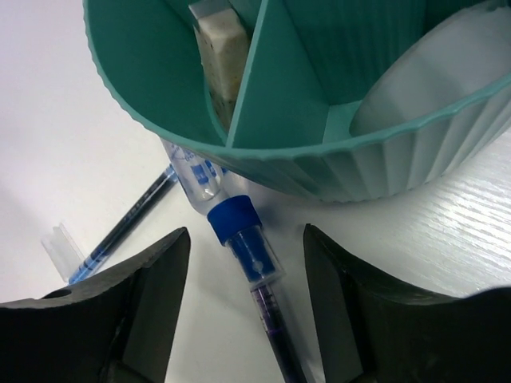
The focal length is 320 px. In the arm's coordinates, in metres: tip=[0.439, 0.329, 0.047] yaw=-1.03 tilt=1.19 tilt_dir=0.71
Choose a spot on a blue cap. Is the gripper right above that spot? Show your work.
Blue cap: pixel (235, 215)
Going straight down, the gripper lands at: (246, 234)
Error right in the picture ≈ -0.001 m
Error up in the picture ≈ 0.009 m
Picture right, in the arm's axes = (cos(yaw), sin(yaw)) = (cos(-1.03), sin(-1.03)) = (0.515, -0.857)
Picture up, in the arm's axes = (-sin(yaw), cos(yaw)) = (0.857, 0.515)
Move = error right · picture right + error up · picture up = -0.001 · (0.515, -0.857) + 0.009 · (0.857, 0.515) = (0.007, 0.005) m
Goal = tip + move = (0.439, 0.329) + (0.007, 0.005) = (0.446, 0.334) m
Distance to move = √(0.007² + 0.005²) = 0.009 m
Lined up (within 0.02 m)? 0.009 < 0.02, so yes
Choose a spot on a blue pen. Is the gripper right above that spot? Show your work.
Blue pen: pixel (168, 179)
Going straight down, the gripper lands at: (246, 234)
Error right in the picture ≈ -0.055 m
Error up in the picture ≈ 0.039 m
Picture right, in the arm's axes = (cos(yaw), sin(yaw)) = (cos(-1.03), sin(-1.03)) = (0.515, -0.857)
Picture up, in the arm's axes = (-sin(yaw), cos(yaw)) = (0.857, 0.515)
Move = error right · picture right + error up · picture up = -0.055 · (0.515, -0.857) + 0.039 · (0.857, 0.515) = (0.005, 0.067) m
Goal = tip + move = (0.439, 0.329) + (0.005, 0.067) = (0.444, 0.396) m
Distance to move = √(0.005² + 0.067²) = 0.067 m
Lined up (within 0.02 m)? 0.067 ≥ 0.02, so no
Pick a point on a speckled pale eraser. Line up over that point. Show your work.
Speckled pale eraser: pixel (222, 39)
Going straight down, the gripper lands at: (246, 234)
Error right in the picture ≈ 0.023 m, ignoring height (the point only appears left of the landing spot because of the viewpoint)
Error up in the picture ≈ 0.050 m
Picture right, in the arm's axes = (cos(yaw), sin(yaw)) = (cos(-1.03), sin(-1.03)) = (0.515, -0.857)
Picture up, in the arm's axes = (-sin(yaw), cos(yaw)) = (0.857, 0.515)
Move = error right · picture right + error up · picture up = 0.023 · (0.515, -0.857) + 0.050 · (0.857, 0.515) = (0.055, 0.006) m
Goal = tip + move = (0.439, 0.329) + (0.055, 0.006) = (0.494, 0.335) m
Distance to move = √(0.055² + 0.006²) = 0.055 m
Lined up to begin with (within 0.02 m)? 0.055 ≥ 0.02, so no
